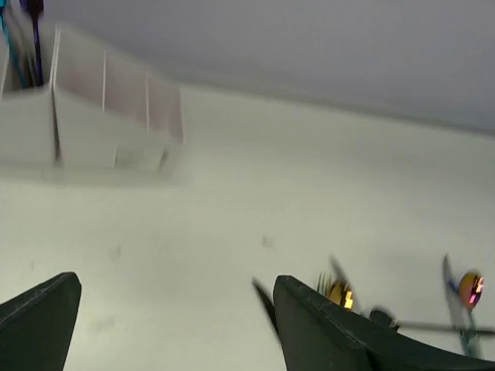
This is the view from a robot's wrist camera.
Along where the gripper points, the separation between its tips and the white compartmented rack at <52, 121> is 261 mm.
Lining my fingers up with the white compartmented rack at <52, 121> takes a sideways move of 137 mm left.
